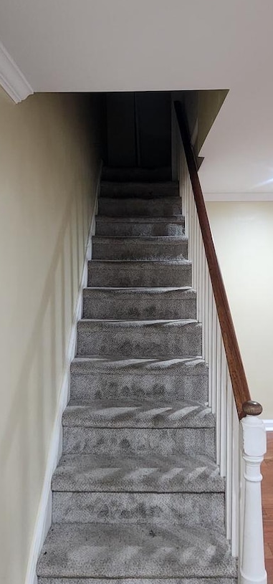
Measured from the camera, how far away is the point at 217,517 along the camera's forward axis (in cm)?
215

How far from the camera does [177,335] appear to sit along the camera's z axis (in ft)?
9.37

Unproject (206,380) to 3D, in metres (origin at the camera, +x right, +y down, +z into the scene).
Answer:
(0.39, 0.49, 2.62)

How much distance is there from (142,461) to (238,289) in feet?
7.39

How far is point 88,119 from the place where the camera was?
3569mm

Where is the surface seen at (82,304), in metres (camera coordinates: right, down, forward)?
(-0.36, 0.08, 3.04)

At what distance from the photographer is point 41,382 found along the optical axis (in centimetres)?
209

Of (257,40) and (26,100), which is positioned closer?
(257,40)

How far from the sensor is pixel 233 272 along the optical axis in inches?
167

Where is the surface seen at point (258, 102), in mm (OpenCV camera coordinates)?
(532, -830, 1900)

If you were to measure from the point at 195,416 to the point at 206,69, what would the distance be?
169 cm

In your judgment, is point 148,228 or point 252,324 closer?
point 148,228

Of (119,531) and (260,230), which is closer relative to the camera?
(119,531)

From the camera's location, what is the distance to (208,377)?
261 cm

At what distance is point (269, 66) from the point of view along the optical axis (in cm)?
154

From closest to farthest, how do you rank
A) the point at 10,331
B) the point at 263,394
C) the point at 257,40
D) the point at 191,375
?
1. the point at 257,40
2. the point at 10,331
3. the point at 191,375
4. the point at 263,394

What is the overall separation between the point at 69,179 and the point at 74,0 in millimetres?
1570

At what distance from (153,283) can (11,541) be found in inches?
73.8

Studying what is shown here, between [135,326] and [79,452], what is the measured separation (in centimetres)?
82

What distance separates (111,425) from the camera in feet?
8.01

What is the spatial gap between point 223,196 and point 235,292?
90 centimetres

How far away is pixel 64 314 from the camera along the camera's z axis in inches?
100

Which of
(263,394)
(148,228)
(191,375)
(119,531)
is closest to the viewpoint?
(119,531)
